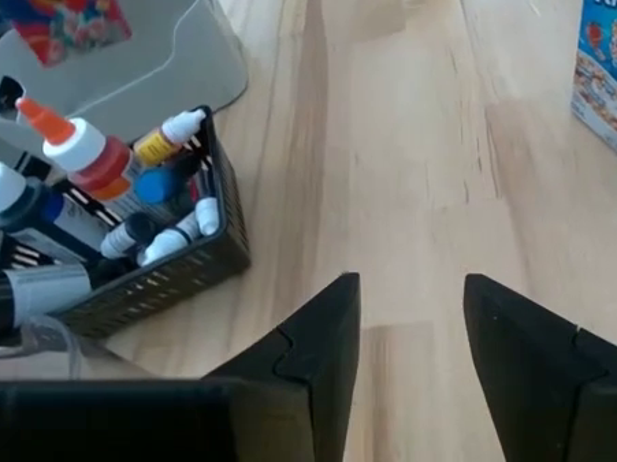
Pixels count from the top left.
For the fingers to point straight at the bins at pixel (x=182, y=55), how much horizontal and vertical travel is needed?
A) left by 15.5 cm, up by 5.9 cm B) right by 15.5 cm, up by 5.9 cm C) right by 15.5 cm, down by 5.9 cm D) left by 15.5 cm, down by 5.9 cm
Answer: A
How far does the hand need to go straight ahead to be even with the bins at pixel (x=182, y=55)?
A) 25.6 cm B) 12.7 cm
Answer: A
